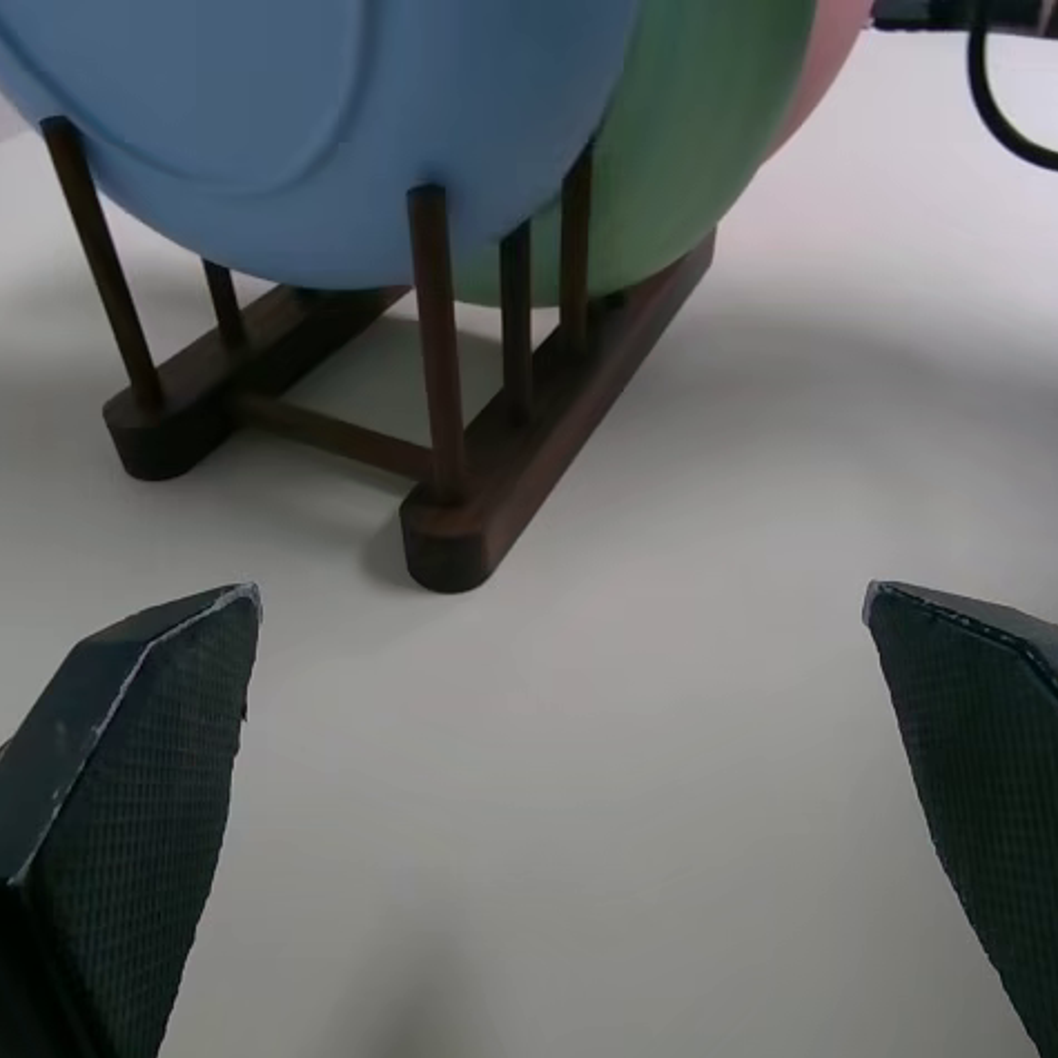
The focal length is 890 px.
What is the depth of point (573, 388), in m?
0.250
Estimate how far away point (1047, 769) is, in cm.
6.9
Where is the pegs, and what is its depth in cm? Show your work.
Pixel: (430, 335)
Edges: (425, 183), (450, 503)
Apparent span = √((450 − 425)² + (503 − 183)²) = 321 px
Actual span ≈ 7.3 cm
Distance from the camera = focal length × actual span / apparent span = 890 × 7.3 / 321 = 20.2 cm
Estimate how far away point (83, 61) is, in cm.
18.9
